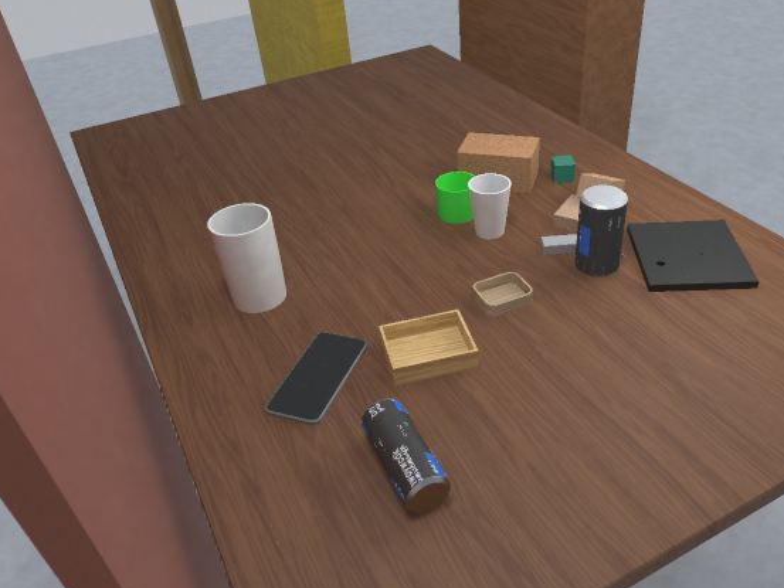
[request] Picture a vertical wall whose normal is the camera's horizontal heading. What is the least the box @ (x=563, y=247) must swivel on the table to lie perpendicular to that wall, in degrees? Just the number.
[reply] 86
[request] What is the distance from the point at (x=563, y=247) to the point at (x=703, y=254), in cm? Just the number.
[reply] 20.8
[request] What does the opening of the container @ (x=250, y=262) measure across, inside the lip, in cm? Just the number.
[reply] 8.0
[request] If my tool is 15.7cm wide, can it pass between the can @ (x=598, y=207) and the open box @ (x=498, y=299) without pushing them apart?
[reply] Nope
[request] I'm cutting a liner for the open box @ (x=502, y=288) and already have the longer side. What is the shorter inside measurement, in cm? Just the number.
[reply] 5.5
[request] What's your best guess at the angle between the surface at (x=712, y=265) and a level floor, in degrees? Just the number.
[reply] 0
